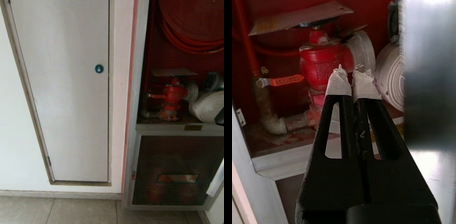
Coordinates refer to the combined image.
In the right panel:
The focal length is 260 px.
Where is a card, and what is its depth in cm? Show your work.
Location: (299, 17)
Edges: (252, 28), (347, 6)
Apparent size = √((347 − 252)² + (28 − 6)²) = 98 px
Real size ≈ 19.7 cm
Distance = focal length × real size / apparent size = 260 × 19.7 / 98 = 52.3 cm
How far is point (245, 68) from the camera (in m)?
0.59
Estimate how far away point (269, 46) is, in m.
0.61
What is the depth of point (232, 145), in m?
0.53
